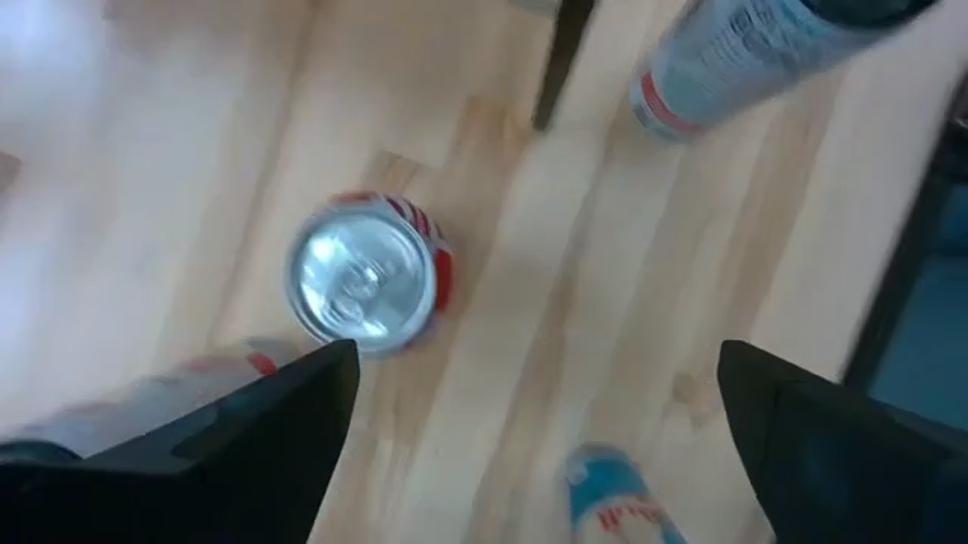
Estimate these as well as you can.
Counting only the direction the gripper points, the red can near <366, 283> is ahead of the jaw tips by 6 centimetres.
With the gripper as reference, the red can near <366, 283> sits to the left.
